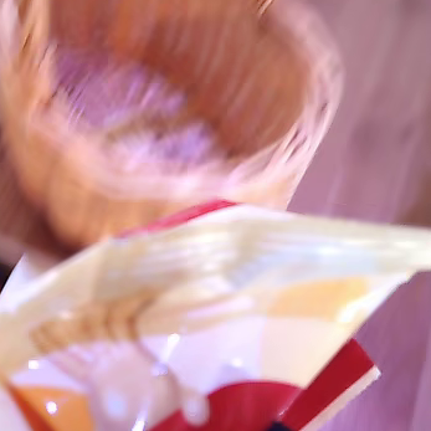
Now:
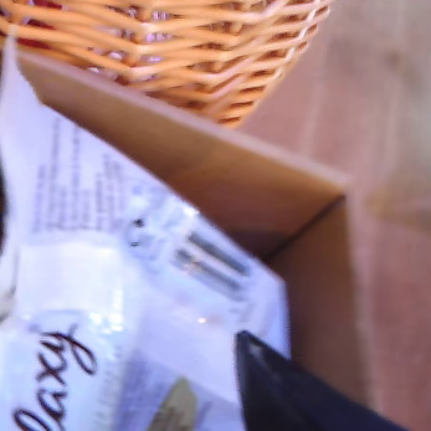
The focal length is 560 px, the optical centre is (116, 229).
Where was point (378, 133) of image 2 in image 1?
[386, 196]
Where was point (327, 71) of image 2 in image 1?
[350, 154]
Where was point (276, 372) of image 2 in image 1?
on the gripper
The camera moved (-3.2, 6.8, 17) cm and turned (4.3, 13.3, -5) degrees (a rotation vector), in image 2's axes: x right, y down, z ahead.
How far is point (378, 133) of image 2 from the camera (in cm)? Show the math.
Same point in image 1: (386, 196)
Lens distortion: small
With the camera's turn undone = (386, 196) rotated by (-4.3, -13.3, 5) degrees = (240, 256)
Parallax in x = 240 − 378 = -138 px
Pixels from centre = 240 − 116 = 124 px
Depth = (focal length × move right − pixels from centre × move ahead) ÷ parallax = (560 × (-3.2) − 124 × 17) ÷ (-138) = (-1792 − 2108) ÷ (-138) = -3900 ÷ (-138) = 28.3 cm
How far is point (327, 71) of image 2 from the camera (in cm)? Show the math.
Same point in image 1: (350, 154)
Lens distortion: small
With the camera's turn undone = (350, 154) rotated by (-4.3, -13.3, 5) degrees = (211, 214)
Parallax in y = 214 − 71 = 143 px
Pixels from centre = 214 − 229 = -15 px
Depth = (focal length × move down − pixels from centre × move ahead) ÷ parallax = (560 × 6.8 − (-15) × 17) ÷ 143 = (3808 − (-255)) ÷ 143 = 4063 ÷ 143 = 28.4 cm
